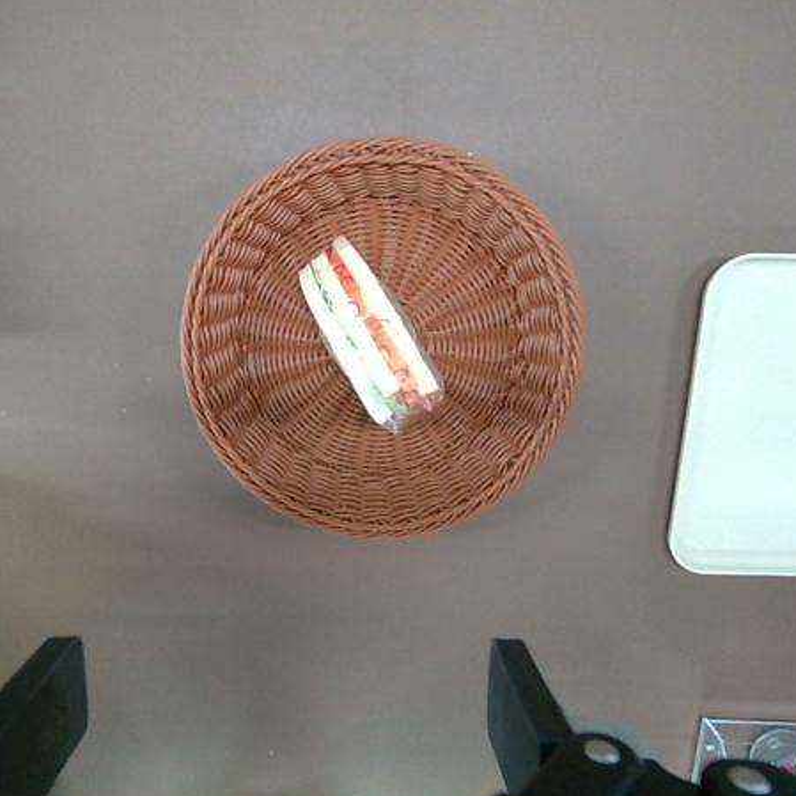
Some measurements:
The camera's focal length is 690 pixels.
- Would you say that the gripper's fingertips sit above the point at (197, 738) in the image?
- yes
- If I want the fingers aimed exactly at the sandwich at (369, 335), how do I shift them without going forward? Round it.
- right: 3 centimeters and up: 6 centimeters
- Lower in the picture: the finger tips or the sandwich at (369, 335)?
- the finger tips
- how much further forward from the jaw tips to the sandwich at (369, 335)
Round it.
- 31 centimeters
